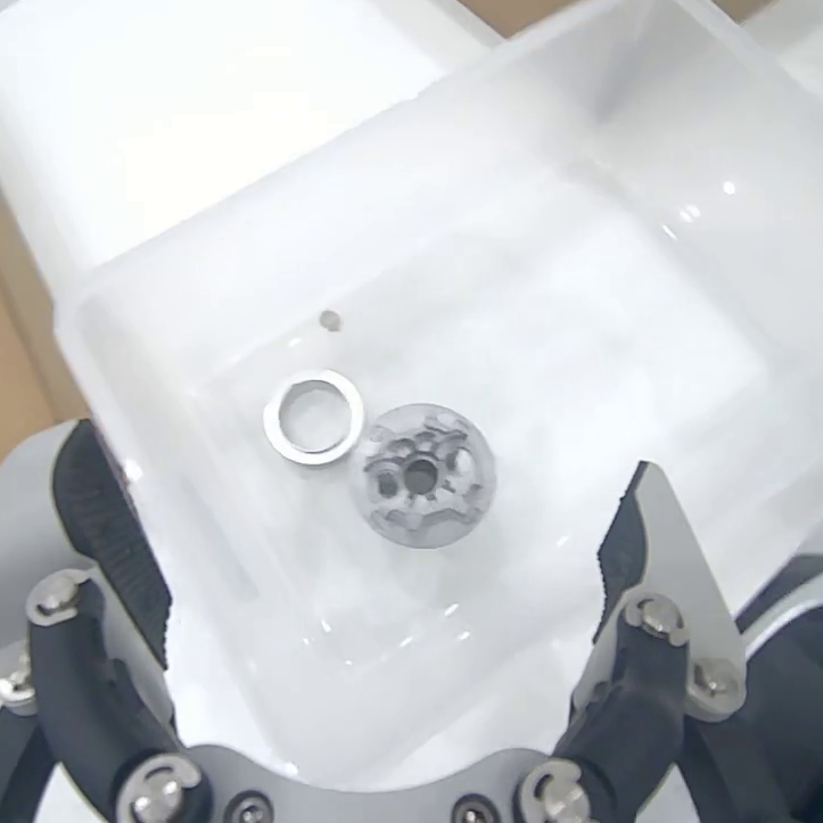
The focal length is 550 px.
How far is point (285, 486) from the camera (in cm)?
27.3
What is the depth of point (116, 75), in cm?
34.2
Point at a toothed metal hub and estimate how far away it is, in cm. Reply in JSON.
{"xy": [422, 482], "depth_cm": 21.4}
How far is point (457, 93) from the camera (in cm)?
22.4
